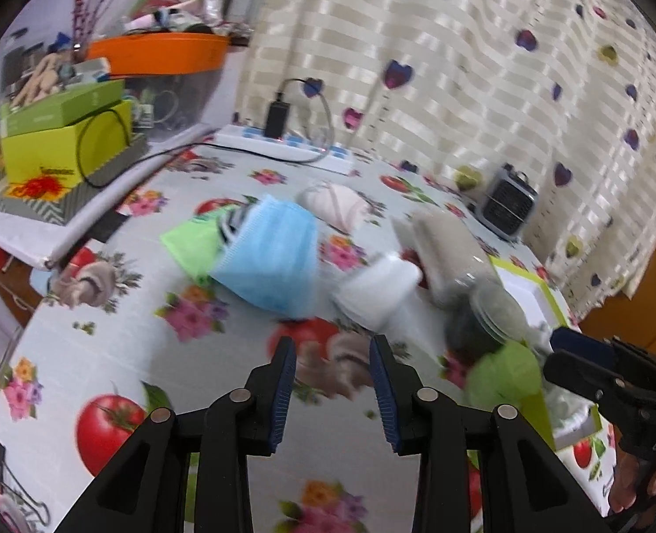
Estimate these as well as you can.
The depth of point (115, 146) is 29.5 cm.
The distance separating point (115, 146) and point (164, 88) is roughly 15.9 cm.
The scene depth at point (511, 191) is 45.0 cm.
Point (464, 421) has a depth from the camera of 6.6 cm.
